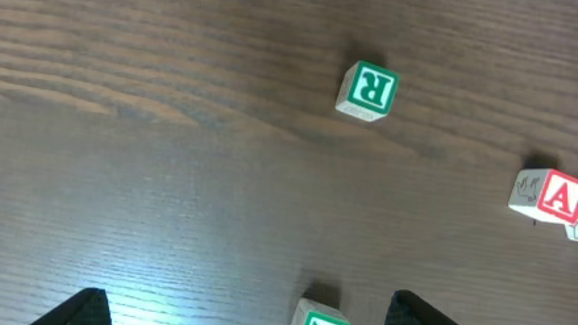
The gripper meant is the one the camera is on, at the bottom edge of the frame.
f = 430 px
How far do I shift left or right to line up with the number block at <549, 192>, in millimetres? Estimate: 206 millimetres to the right.
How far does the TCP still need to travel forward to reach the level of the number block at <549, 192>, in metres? Around 0.176 metres forward.
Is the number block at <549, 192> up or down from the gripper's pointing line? You'd move down.
